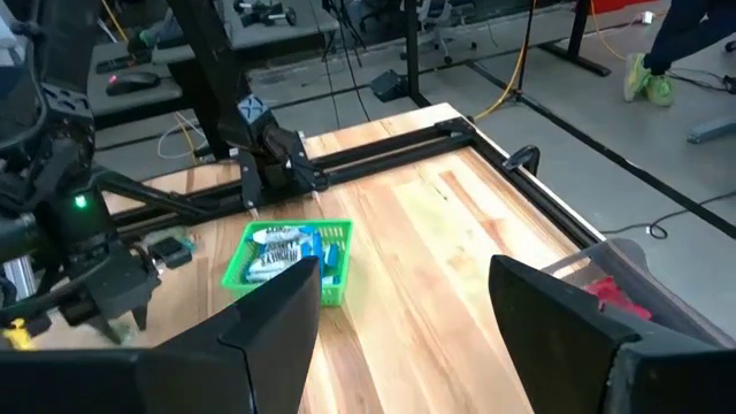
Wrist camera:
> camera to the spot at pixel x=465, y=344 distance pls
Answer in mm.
416 millimetres
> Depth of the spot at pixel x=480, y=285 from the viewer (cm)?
47.4 centimetres
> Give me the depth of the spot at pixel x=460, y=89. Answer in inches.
111.6 inches
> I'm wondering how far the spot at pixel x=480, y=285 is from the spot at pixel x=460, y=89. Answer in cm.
261.3 centimetres
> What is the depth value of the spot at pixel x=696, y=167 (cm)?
189.7 centimetres
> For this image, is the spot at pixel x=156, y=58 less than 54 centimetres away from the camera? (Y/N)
N
